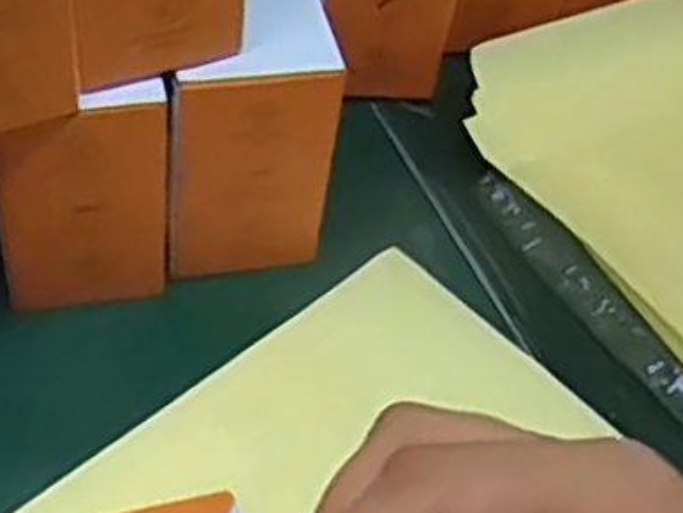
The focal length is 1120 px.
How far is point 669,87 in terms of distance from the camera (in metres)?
0.553

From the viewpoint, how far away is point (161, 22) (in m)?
0.373

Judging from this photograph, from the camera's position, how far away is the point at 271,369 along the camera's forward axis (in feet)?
1.524

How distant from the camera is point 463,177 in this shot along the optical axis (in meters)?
0.523

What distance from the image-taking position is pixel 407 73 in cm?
54.7

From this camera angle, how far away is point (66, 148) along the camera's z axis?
0.391m

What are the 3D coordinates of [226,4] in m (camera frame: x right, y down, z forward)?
(-0.040, -0.086, 0.381)

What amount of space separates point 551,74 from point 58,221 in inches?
9.96

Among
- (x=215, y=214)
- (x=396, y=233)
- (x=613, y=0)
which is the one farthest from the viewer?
(x=613, y=0)

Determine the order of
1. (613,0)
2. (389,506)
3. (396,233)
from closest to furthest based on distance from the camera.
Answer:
(389,506), (396,233), (613,0)

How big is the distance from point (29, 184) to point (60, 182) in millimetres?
11

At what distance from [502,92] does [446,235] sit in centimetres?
7.8

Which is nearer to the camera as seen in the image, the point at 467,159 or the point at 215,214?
the point at 215,214

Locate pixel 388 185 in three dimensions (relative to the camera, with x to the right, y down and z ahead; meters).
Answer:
(0.021, -0.033, 0.522)

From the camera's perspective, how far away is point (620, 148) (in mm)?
544

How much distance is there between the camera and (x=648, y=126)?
0.546m

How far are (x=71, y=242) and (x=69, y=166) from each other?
0.040m

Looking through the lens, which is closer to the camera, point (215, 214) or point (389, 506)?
point (389, 506)

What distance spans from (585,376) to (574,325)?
0.024 metres

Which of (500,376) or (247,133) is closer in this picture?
(247,133)

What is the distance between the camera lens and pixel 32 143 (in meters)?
0.385

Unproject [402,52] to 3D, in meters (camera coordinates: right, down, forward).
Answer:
(0.029, -0.098, 0.538)

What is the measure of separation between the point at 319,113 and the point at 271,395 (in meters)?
0.119
